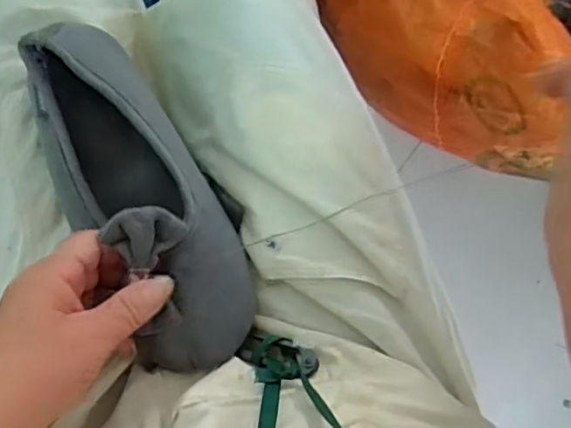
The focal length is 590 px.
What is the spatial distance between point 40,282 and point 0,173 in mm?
123

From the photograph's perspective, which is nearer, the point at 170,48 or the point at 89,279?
the point at 89,279

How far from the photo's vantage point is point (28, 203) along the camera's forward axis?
0.40 metres

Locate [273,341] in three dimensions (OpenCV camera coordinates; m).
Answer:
(-0.008, 0.083, 0.385)

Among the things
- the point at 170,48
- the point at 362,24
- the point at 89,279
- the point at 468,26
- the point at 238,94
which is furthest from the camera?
the point at 362,24

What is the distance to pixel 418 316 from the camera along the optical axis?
0.40 metres

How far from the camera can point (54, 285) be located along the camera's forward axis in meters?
0.31

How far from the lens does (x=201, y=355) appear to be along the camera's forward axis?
0.36 metres

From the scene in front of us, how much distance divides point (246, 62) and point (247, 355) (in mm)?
192

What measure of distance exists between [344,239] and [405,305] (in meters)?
0.06

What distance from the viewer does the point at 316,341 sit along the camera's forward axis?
0.38 metres

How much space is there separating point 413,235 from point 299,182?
0.10 metres

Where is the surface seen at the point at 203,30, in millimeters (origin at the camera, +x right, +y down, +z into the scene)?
(-56, -126, 405)

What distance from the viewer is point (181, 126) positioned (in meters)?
0.45

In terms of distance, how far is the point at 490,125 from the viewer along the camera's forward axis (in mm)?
581

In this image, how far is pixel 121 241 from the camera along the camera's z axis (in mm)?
342

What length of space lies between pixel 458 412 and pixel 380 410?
55 mm

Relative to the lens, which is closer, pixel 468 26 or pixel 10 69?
pixel 10 69

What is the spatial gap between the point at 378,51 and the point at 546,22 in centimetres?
18.1

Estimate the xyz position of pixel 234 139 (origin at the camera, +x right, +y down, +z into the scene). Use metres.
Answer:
(-0.034, -0.050, 0.397)

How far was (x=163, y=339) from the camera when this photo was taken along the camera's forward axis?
0.36 metres

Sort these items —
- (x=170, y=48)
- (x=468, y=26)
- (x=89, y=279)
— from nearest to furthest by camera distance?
(x=89, y=279) < (x=170, y=48) < (x=468, y=26)

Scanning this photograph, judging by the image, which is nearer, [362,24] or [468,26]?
[468,26]
